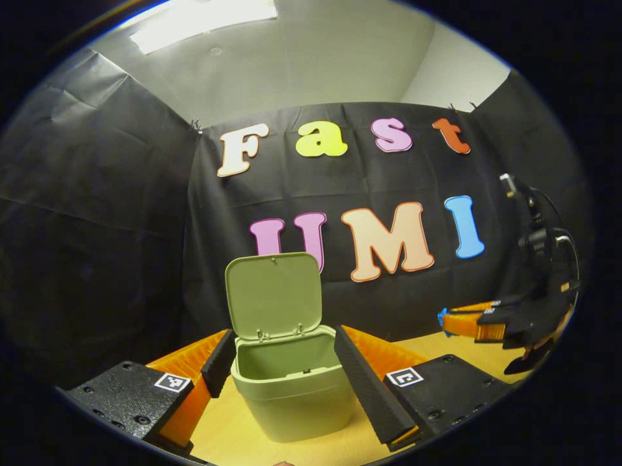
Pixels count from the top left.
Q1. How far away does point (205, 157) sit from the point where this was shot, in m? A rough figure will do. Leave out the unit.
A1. 0.86

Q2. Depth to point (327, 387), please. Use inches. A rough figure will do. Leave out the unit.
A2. 9

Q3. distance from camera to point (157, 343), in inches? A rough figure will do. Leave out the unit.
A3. 19

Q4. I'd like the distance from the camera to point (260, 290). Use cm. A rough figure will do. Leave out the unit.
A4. 37

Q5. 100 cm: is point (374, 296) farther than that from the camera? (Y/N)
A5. N.

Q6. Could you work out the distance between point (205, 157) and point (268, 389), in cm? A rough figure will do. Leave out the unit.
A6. 105

